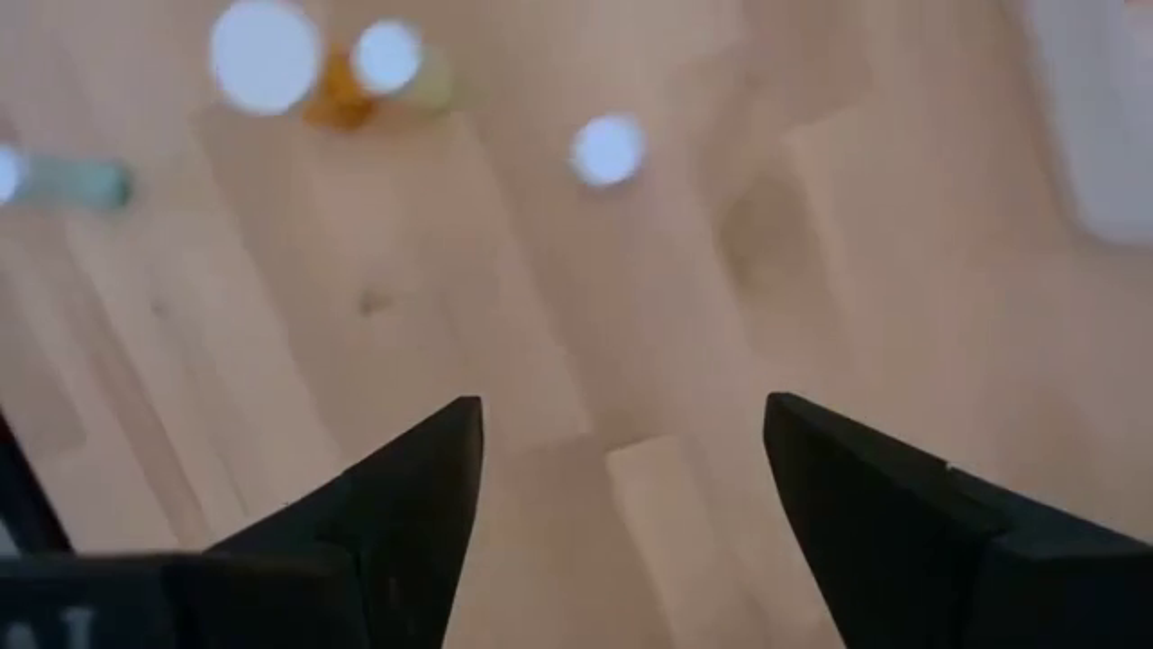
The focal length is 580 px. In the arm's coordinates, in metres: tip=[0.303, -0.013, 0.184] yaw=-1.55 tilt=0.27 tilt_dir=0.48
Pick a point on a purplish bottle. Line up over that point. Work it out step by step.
Purplish bottle: at (608, 148)
Spot straight below the gripper: (638, 315)
Error right in the image ≈ -0.011 m
Error up in the image ≈ 0.072 m
Image right, in the arm's axes = (cos(yaw), sin(yaw)) = (cos(-1.55), sin(-1.55)) = (0.021, -1.000)
Image up, in the arm's axes = (-sin(yaw), cos(yaw)) = (1.000, 0.021)
Move = error right · image right + error up · image up = -0.011 · (0.021, -1.000) + 0.072 · (1.000, 0.021) = (0.072, 0.013) m
Goal = tip + move = (0.303, -0.013) + (0.072, 0.013) = (0.375, 0.000) m
Distance to move = √(0.072² + 0.013²) = 0.073 m
Lined up before moving (within 0.02 m)? 0.073 ≥ 0.02, so no
